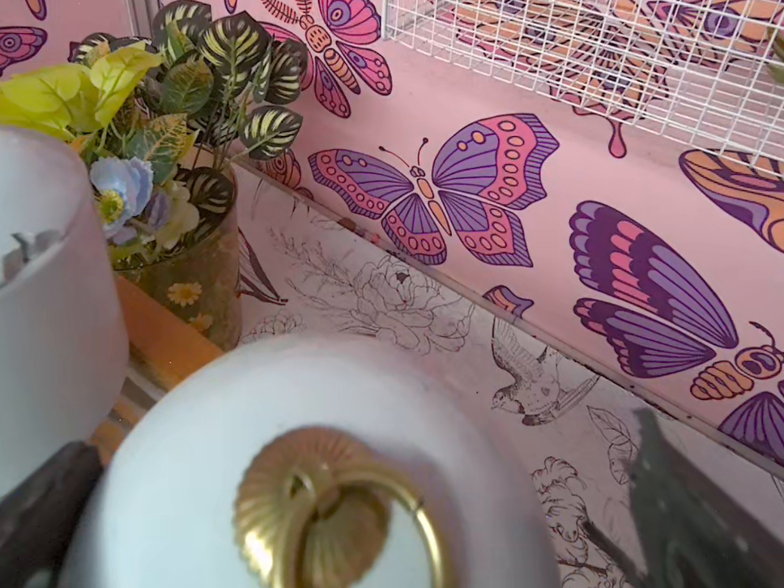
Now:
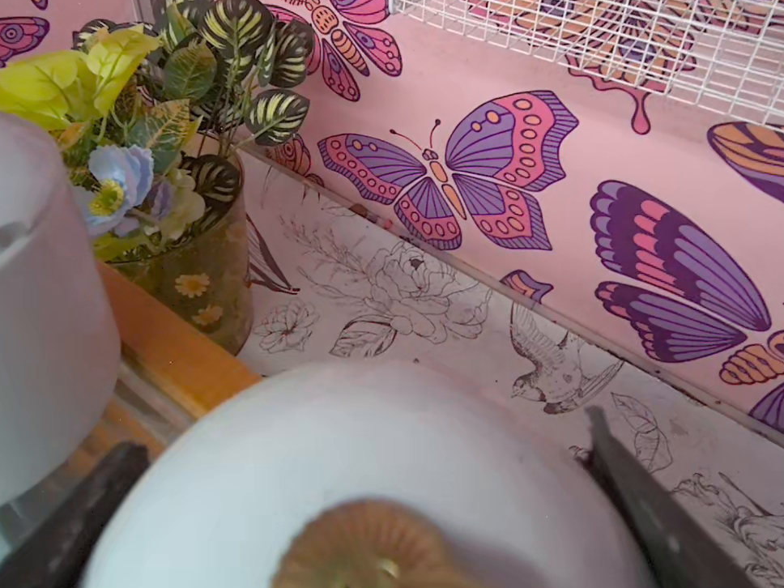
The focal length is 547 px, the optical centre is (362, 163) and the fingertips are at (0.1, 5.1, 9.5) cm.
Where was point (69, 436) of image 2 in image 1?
[79, 429]
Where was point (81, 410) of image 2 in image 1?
[91, 406]
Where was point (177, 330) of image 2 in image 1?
[180, 332]
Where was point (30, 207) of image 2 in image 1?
[63, 217]
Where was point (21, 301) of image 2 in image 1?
[51, 301]
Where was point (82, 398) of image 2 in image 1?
[93, 394]
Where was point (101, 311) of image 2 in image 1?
[114, 313]
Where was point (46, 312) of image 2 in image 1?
[71, 311]
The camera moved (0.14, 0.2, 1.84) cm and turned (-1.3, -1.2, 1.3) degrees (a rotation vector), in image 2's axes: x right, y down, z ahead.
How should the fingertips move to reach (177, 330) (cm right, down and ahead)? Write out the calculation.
Same point in image 1: (180, 332)
Lens distortion: small
Without the rotation = (180, 332) rotated by (1.3, 1.2, -1.3) degrees = (197, 321)
Parallax in x = 197 - 177 = 20 px
Pixels from centre = 197 - 362 = -165 px
Depth = (focal length * move right - pixels from centre * move ahead) / parallax = (547 * 0.14 - (-165) * 1.84) / 20 = (76.58 - (-303.6)) / 20 = 380.18 / 20 = 19.0 cm
Right of the camera ~ -6.4 cm
Down from the camera ~ 5.4 cm
From the fingertips = (right, down, depth) - fingertips = (-6.4, 5.4, 19.0) - (0.1, 5.1, 9.5) = (-6.5, 0.3, 9.5) cm
Between the fingers? no
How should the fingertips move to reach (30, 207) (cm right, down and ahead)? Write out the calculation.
Same point in image 1: (63, 217)
Lens distortion: small
Without the rotation = (63, 217) rotated by (1.3, 1.2, -1.3) degrees = (79, 211)
Parallax in x = 79 - 30 = 49 px
Pixels from centre = 79 - 362 = -283 px
Depth = (focal length * move right - pixels from centre * move ahead) / parallax = (547 * 0.14 - (-283) * 1.84) / 49 = (76.58 - (-520.72)) / 49 = 597.3 / 49 = 12.2 cm
Right of the camera = (x - centre x) * depth / focal length = (30 - 362) * 12.2 / 547 = -7.4 cm
Down from the camera = (y - centre y) * depth / focal length = (207 - 163) * 12.2 / 547 = 1.0 cm
From the fingertips = (right, down, depth) - fingertips = (-7.4, 1.0, 12.2) - (0.1, 5.1, 9.5) = (-7.5, -4.1, 2.7) cm
Between the fingers? no
